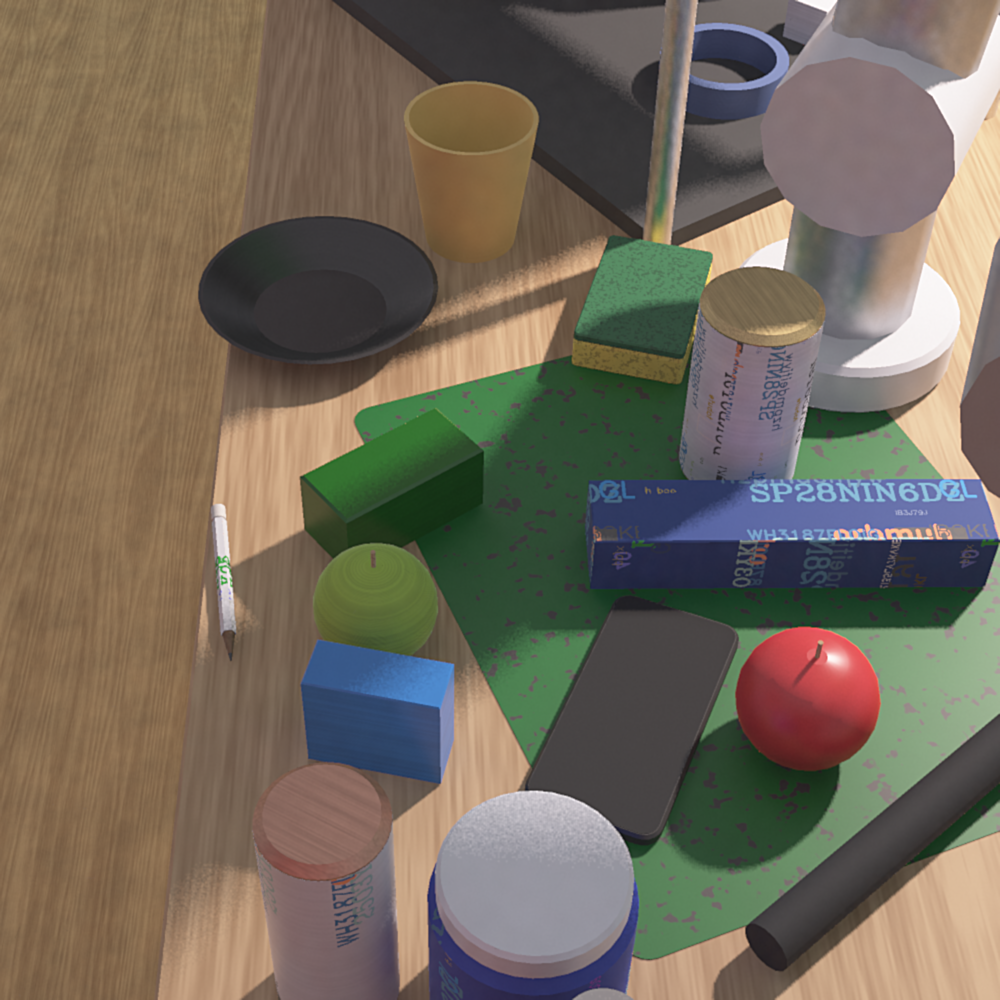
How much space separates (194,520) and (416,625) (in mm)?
1177

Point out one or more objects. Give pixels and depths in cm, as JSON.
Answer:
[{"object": "can", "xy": [750, 375], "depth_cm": 87.2}, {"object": "box", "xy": [379, 711], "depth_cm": 77.4}]

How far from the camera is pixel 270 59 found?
127.0 centimetres

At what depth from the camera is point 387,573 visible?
2.702 feet

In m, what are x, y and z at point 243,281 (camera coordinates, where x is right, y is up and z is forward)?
(-0.163, 0.139, 1.061)

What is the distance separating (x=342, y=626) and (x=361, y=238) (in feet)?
1.155

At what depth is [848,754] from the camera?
0.787 meters

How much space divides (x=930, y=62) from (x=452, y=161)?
302 millimetres

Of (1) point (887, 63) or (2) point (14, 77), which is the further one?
(2) point (14, 77)

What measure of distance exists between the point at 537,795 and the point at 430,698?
0.336 feet

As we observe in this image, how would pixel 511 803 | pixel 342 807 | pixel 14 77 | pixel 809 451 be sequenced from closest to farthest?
pixel 342 807 → pixel 511 803 → pixel 809 451 → pixel 14 77

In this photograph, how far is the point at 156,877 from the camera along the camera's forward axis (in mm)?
1620

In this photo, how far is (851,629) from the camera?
879 millimetres

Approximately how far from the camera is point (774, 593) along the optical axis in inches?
35.25

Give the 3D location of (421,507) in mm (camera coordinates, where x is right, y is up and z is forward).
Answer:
(-42, -4, 902)

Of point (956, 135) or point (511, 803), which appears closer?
point (511, 803)

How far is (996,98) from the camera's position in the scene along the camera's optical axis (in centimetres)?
122.0

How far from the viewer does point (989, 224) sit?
1.138m
